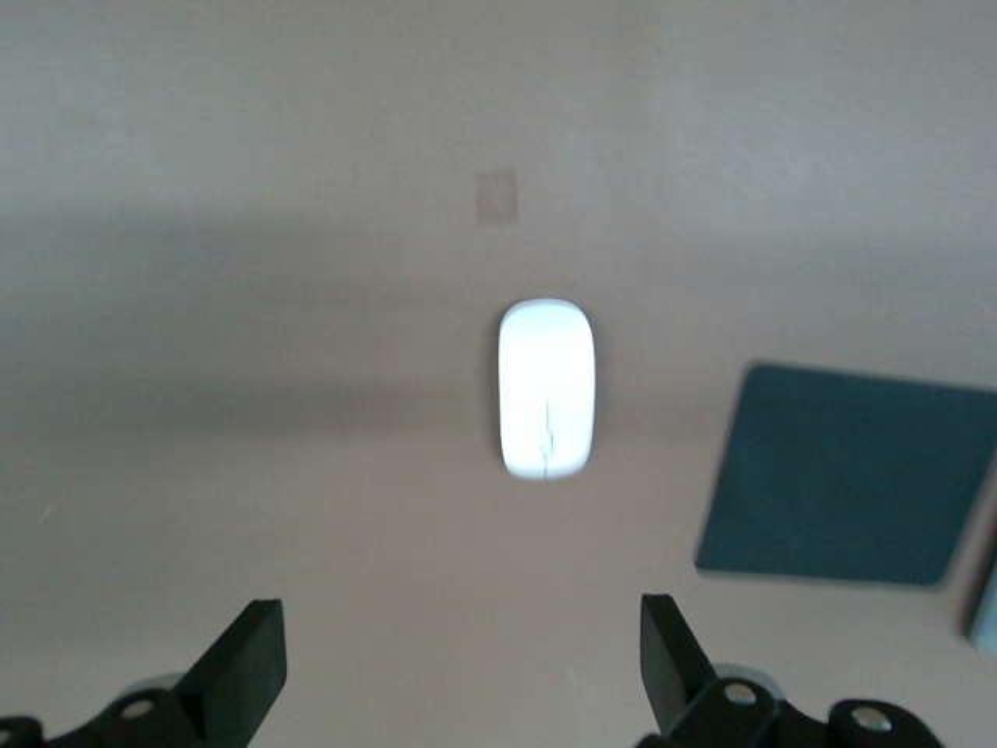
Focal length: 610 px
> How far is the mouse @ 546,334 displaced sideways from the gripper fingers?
Something like 4 centimetres to the right.
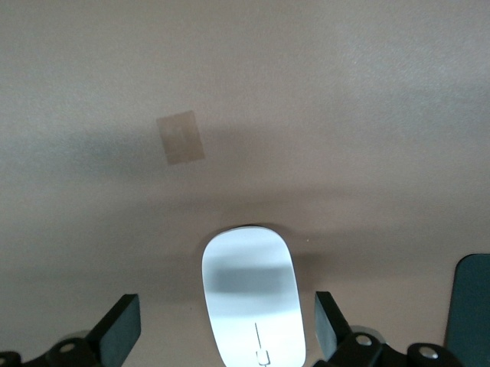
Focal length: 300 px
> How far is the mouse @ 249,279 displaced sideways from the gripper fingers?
Something like 1 centimetre to the right.
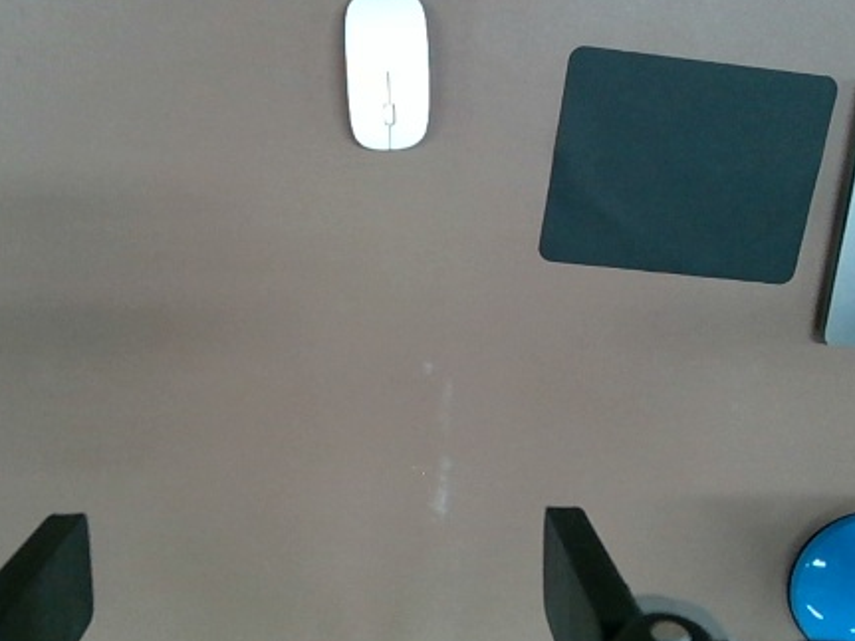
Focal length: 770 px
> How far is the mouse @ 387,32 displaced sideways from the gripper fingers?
Something like 2 centimetres to the right.
